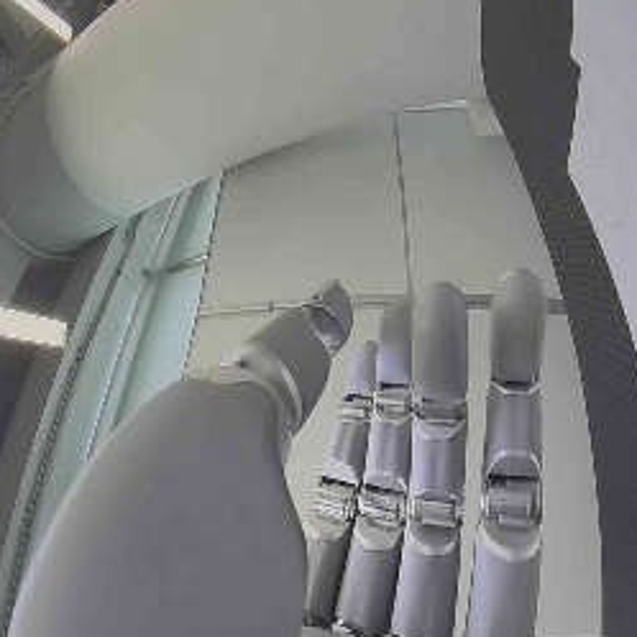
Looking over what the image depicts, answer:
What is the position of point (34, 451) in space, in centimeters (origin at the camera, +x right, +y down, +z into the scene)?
(-114.5, 37.4, 105.2)

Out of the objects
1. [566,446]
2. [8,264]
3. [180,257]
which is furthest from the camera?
[180,257]

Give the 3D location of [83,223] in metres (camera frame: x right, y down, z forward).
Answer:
(-1.072, -0.413, 1.401)

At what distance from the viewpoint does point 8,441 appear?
3.596 feet

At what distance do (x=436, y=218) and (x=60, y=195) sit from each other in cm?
159.0

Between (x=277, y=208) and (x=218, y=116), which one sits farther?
(x=277, y=208)

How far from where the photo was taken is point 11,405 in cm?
117.7

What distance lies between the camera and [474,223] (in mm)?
1350

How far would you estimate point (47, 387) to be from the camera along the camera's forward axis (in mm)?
1184

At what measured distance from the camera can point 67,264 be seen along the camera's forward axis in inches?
64.18

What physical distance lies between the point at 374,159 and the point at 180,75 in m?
0.930

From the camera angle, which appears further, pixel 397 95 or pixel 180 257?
pixel 180 257

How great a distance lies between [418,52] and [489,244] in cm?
61.5

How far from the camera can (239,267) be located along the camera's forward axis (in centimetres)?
152.5

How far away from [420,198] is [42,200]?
165.6 cm

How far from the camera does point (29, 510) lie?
0.998 meters

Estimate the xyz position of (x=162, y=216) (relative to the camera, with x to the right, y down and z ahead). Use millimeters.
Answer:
(-969, -561, 2085)

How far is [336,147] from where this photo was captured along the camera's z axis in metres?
1.767

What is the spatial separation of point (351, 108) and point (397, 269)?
0.490 meters

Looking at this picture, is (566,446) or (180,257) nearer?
(566,446)

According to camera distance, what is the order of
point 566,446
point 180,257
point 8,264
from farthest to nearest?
point 180,257 > point 8,264 > point 566,446

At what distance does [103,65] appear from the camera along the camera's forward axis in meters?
1.011

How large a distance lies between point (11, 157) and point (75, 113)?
0.415 meters
